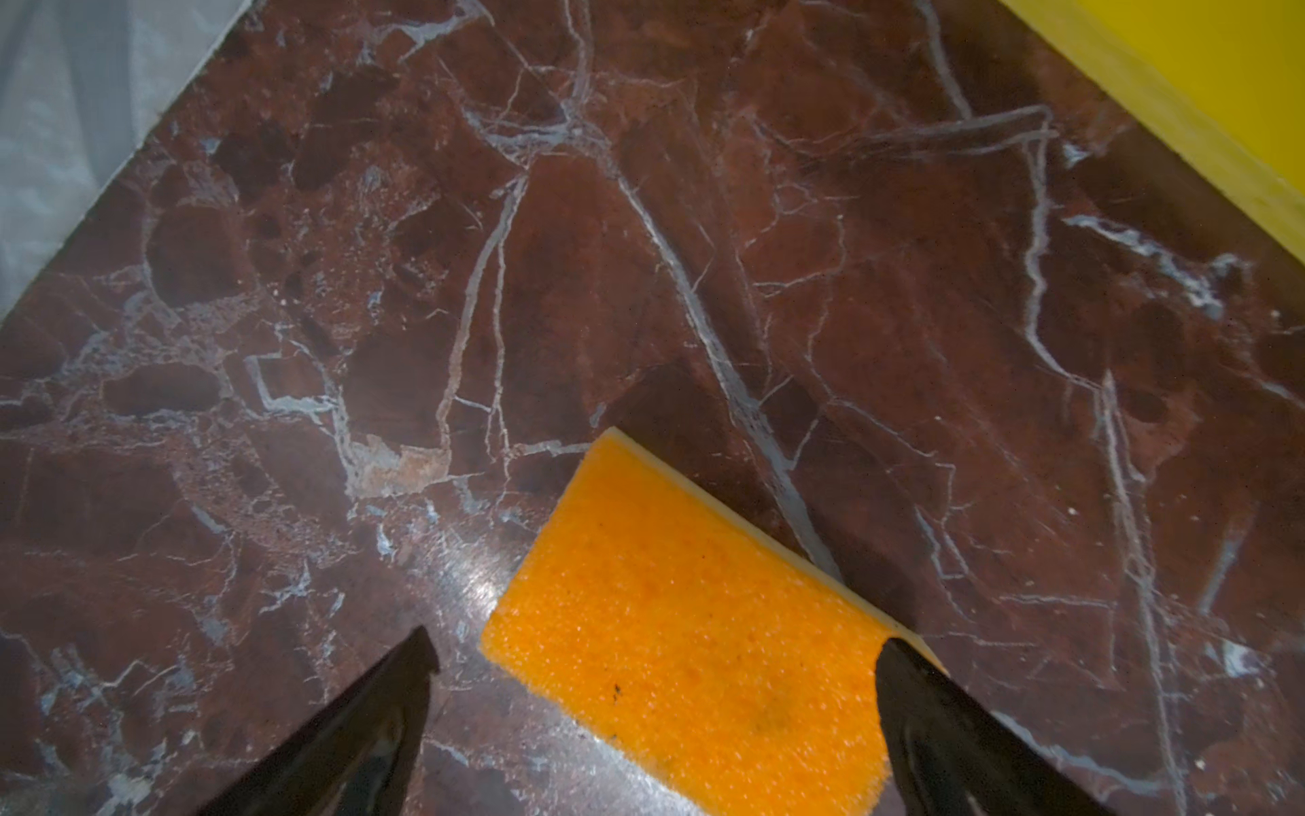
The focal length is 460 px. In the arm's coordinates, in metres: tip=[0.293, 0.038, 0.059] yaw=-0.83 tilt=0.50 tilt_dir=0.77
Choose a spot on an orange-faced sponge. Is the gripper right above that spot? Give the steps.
Orange-faced sponge: pixel (663, 621)
Spot straight below the gripper: (648, 600)
Gap right in the picture ≈ 0.005 m
Gap up in the picture ≈ -0.006 m
Picture right, in the arm's axes = (cos(yaw), sin(yaw)) = (cos(-0.83), sin(-0.83)) = (0.675, -0.738)
Picture up, in the arm's axes = (-sin(yaw), cos(yaw)) = (0.738, 0.675)
Move = gap right × picture right + gap up × picture up = 0.005 × (0.675, -0.738) + (-0.006) × (0.738, 0.675) = (-0.001, -0.008) m
Target = tip + move = (0.293, 0.038) + (-0.001, -0.008) = (0.292, 0.030) m
Length of the move = √((-0.001)² + (-0.008)²) = 0.008 m
Lined up (within 0.02 m)? 0.008 < 0.02, so yes
